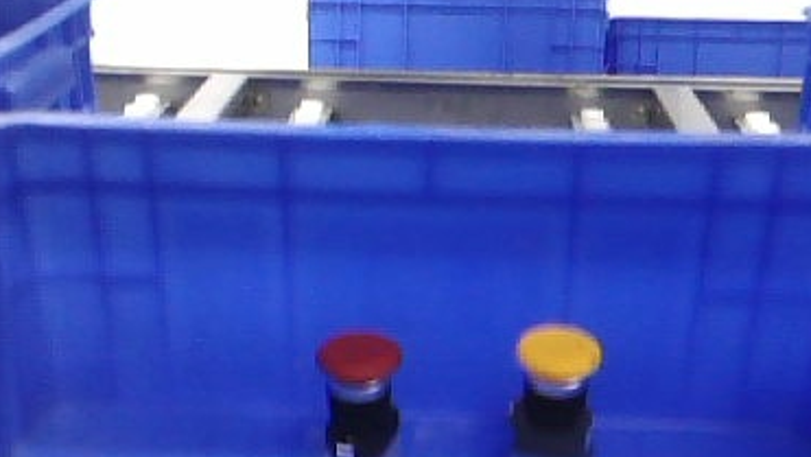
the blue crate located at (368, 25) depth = 5.1ft.
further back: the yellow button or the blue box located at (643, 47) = The blue box.
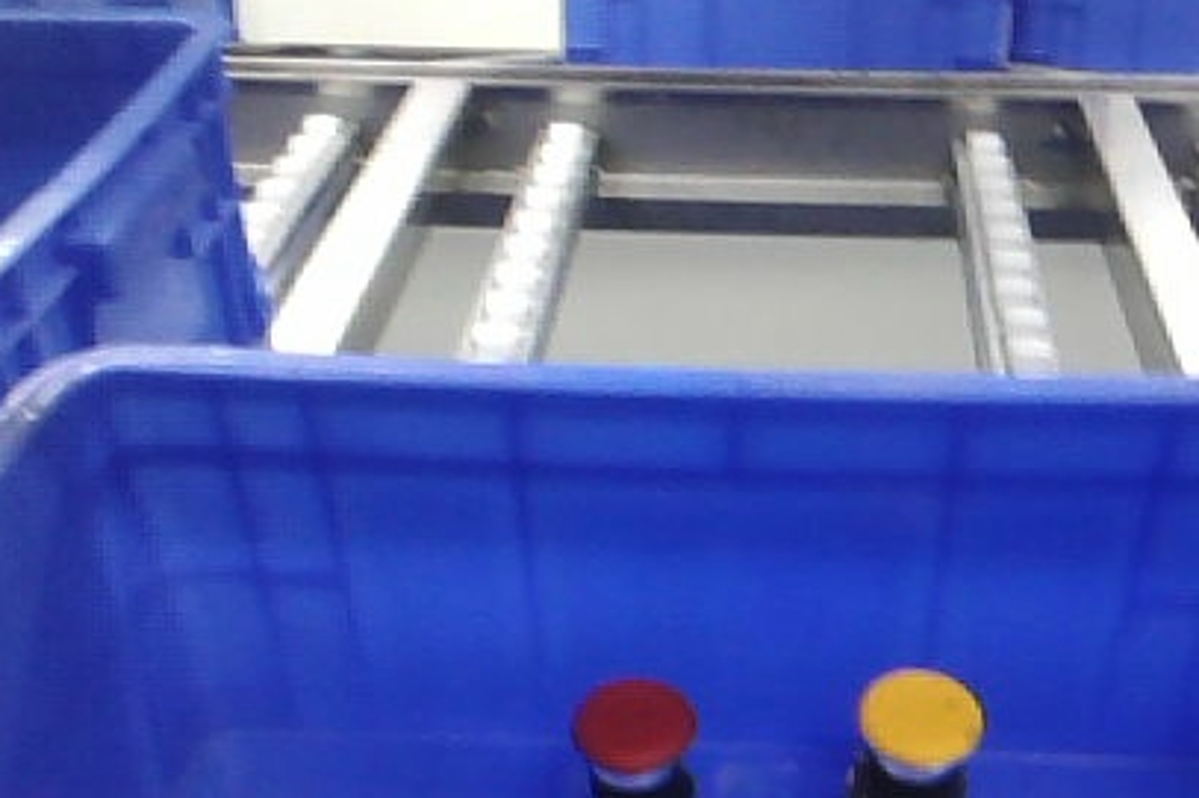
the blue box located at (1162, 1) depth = 5.7ft.
